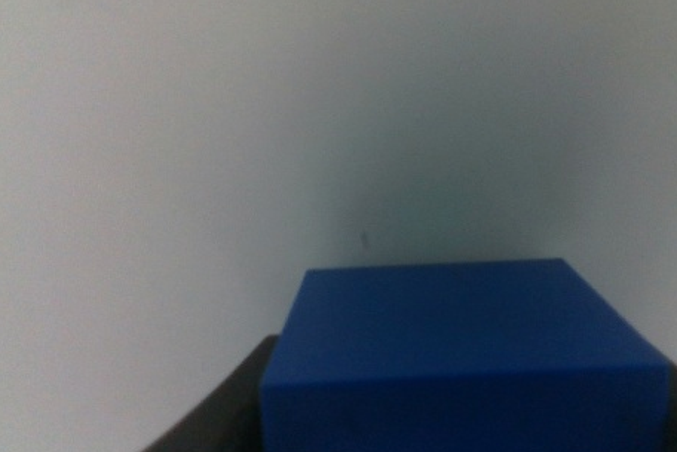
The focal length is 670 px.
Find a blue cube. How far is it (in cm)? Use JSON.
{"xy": [459, 370], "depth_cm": 9.2}
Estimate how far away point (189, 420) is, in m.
0.09
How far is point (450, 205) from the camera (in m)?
0.15
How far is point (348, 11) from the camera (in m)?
0.14
